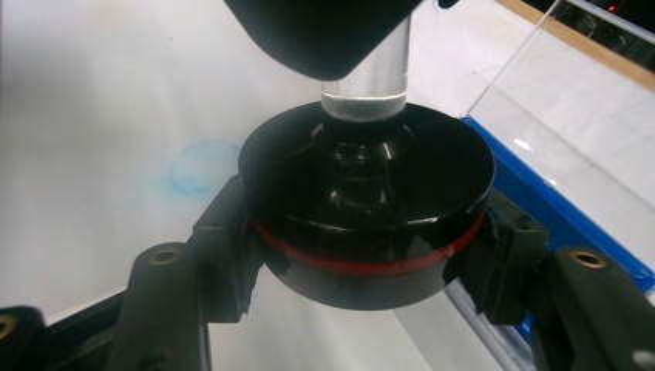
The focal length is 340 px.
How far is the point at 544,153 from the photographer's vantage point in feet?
0.780

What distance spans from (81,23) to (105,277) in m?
0.234

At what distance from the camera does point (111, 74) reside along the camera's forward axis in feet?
0.777

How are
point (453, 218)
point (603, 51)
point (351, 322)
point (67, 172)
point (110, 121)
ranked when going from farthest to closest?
point (603, 51)
point (110, 121)
point (67, 172)
point (351, 322)
point (453, 218)

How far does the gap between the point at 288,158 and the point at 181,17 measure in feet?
0.930

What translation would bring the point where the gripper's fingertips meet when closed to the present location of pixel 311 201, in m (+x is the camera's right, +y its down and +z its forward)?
(-0.012, -0.003, -0.041)

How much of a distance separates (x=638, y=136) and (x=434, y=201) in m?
0.301

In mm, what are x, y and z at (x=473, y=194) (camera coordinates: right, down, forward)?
(31, 2, 72)

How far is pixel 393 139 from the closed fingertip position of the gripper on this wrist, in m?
0.038

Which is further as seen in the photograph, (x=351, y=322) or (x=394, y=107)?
(x=351, y=322)

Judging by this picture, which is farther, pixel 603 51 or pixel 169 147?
pixel 603 51

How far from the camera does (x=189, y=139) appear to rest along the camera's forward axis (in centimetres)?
20.7

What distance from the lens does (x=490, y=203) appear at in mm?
84

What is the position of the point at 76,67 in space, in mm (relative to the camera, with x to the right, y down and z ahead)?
(-179, -84, 237)

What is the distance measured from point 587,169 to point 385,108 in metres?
0.231

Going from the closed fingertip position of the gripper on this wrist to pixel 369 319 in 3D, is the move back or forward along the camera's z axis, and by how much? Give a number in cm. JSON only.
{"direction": "forward", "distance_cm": 3.8}

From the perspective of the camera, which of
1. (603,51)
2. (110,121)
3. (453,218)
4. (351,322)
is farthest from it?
(603,51)

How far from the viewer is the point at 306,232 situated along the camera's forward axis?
0.068 m

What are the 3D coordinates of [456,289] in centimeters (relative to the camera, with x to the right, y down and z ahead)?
(6.3, 5.1, 16.4)

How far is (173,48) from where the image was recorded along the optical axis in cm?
26.5

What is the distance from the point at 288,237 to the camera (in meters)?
0.071

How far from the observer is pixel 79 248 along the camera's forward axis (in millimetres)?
156

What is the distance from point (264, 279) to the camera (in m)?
0.156

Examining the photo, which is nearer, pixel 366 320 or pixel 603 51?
pixel 366 320

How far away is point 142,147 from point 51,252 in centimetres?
7.2

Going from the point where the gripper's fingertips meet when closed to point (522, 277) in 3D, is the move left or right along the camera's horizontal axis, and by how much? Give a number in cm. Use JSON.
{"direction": "right", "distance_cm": 3.5}

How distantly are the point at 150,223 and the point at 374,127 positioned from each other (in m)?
0.139
